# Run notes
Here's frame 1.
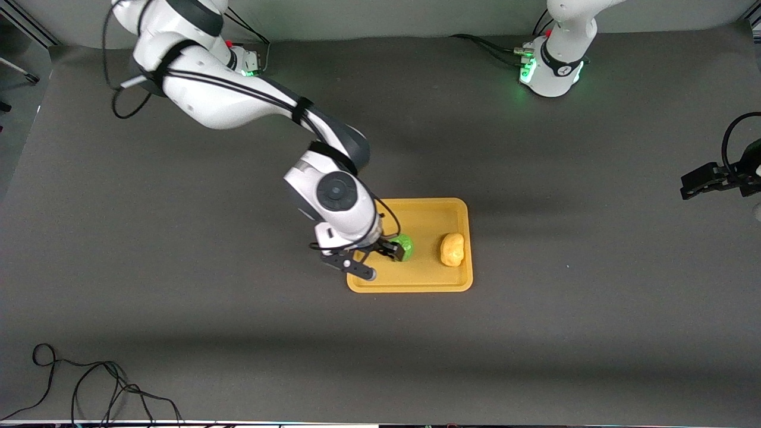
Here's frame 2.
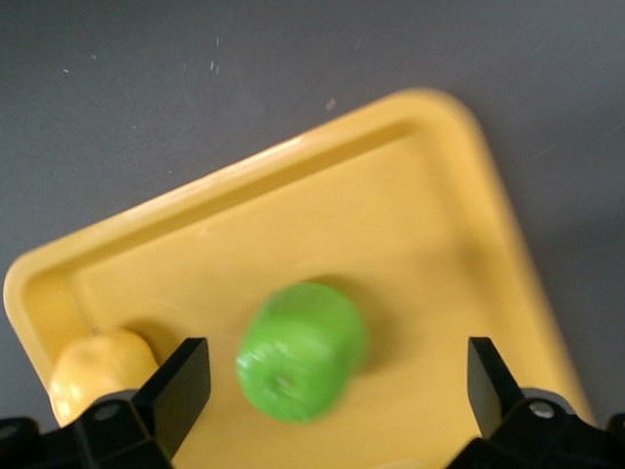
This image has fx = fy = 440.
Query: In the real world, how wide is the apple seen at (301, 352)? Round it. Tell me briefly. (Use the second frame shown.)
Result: 6 centimeters or so.
